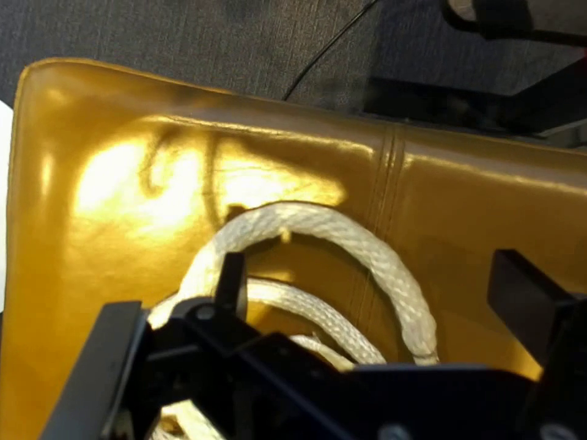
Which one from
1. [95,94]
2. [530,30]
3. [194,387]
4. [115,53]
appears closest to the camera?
[194,387]

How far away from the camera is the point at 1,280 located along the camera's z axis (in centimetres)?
104.9

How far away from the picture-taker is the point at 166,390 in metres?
0.11

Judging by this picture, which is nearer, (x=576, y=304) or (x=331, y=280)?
(x=576, y=304)

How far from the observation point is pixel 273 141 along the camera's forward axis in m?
0.27

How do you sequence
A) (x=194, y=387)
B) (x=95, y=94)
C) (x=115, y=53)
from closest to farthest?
(x=194, y=387) → (x=95, y=94) → (x=115, y=53)

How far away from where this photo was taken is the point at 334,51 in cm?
101.4

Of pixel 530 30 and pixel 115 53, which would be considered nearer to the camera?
pixel 530 30

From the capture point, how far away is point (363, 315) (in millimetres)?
265

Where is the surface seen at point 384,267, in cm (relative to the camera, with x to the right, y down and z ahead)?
(5.0, 2.6, 24.6)

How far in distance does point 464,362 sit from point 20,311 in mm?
269

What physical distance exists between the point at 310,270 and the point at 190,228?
77 millimetres

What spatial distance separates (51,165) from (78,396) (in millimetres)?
223

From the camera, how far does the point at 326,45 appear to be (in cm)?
101.5

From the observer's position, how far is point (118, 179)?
0.890 ft

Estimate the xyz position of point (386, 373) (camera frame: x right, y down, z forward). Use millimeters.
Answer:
(20, 33, 96)

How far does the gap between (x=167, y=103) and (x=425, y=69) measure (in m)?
0.86

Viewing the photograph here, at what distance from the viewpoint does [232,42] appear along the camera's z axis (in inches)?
40.38

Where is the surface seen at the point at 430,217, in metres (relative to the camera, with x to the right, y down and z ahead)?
(0.080, -0.002, 0.261)

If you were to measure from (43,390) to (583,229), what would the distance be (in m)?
0.33

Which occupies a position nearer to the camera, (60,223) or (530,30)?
(530,30)

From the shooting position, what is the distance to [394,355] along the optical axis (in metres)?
0.26

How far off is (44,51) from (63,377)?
101.0cm
